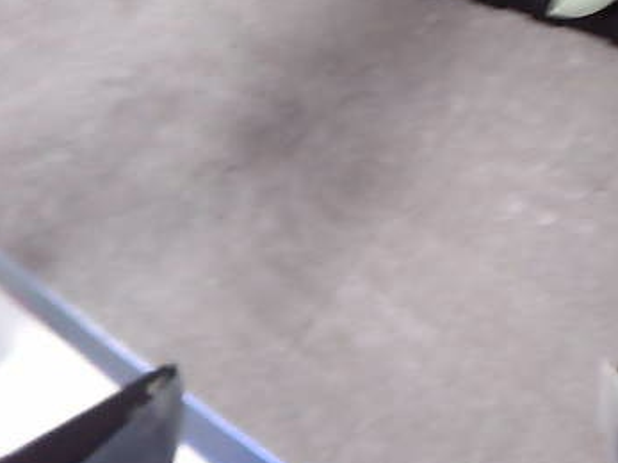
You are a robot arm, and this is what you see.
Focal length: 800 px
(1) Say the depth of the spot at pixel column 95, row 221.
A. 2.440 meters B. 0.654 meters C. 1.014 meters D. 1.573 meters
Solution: B.
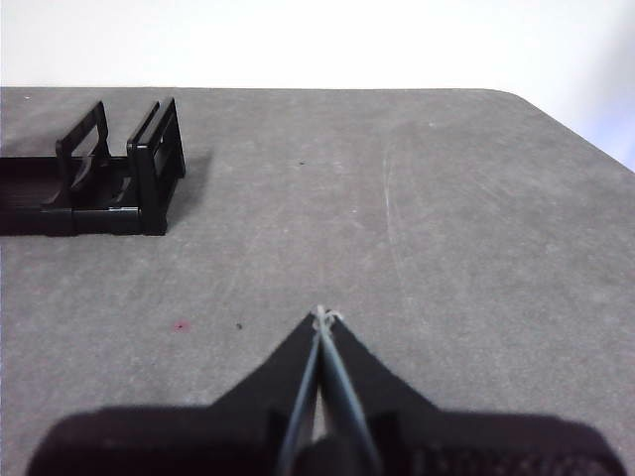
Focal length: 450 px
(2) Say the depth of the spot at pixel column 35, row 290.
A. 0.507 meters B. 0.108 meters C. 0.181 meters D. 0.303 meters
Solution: D.
